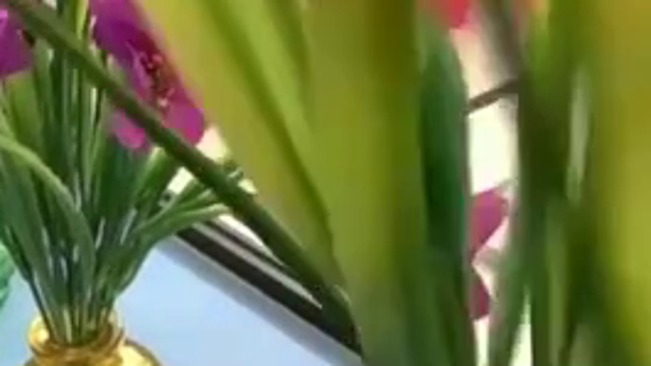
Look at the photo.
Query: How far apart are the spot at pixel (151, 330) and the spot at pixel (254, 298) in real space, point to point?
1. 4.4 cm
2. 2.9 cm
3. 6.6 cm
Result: 3
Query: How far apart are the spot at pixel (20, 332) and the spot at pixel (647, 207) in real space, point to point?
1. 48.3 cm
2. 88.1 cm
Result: 1
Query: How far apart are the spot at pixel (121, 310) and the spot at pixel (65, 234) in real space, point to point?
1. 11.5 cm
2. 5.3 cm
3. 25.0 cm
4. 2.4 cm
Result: 3
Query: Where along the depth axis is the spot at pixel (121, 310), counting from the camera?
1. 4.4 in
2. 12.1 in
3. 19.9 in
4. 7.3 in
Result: 3
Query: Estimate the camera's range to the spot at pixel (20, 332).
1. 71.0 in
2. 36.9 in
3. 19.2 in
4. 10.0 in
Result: 3
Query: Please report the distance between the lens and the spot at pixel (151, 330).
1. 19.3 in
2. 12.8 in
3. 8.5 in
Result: 1
